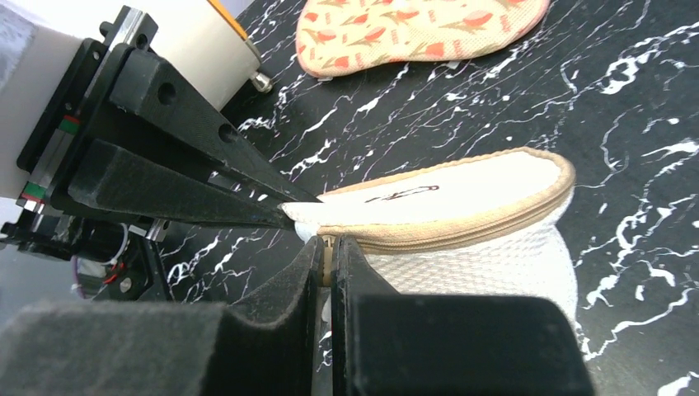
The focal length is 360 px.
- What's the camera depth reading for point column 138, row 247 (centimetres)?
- 50.4 cm.
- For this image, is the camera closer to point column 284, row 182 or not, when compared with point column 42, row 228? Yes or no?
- Yes.
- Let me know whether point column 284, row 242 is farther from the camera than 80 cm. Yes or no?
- No.
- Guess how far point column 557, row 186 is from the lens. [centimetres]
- 14.6 cm.
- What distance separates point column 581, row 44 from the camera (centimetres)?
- 35.5 cm.
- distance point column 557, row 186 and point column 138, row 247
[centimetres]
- 53.1 cm.
